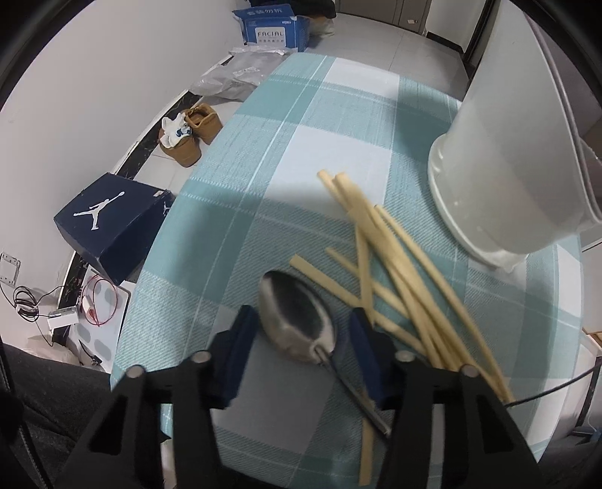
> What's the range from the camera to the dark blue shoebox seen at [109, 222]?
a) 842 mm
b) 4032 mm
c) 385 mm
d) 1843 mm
c
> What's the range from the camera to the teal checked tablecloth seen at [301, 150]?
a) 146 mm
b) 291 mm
a
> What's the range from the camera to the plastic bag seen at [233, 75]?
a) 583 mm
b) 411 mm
a
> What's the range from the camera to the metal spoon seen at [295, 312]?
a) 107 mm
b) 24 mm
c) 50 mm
a
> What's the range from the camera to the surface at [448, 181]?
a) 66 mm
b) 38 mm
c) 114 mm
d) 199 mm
c
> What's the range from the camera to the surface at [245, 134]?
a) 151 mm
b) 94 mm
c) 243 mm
a
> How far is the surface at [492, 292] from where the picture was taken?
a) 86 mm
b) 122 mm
b
